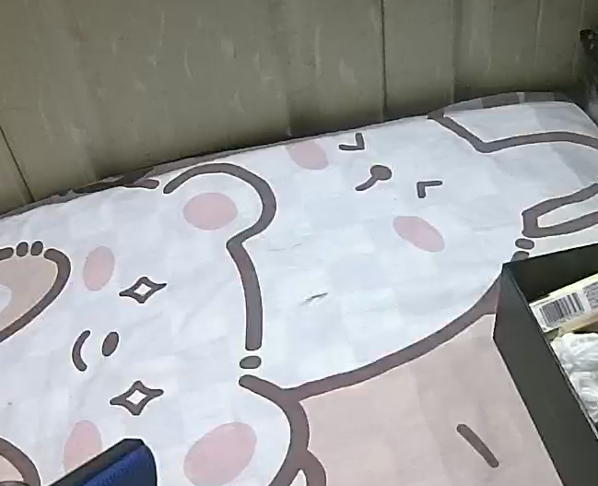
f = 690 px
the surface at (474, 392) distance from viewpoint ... 0.419 m
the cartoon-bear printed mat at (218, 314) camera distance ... 0.494 m
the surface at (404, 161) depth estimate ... 0.594 m
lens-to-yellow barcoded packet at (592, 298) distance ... 0.381 m
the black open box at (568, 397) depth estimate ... 0.336 m
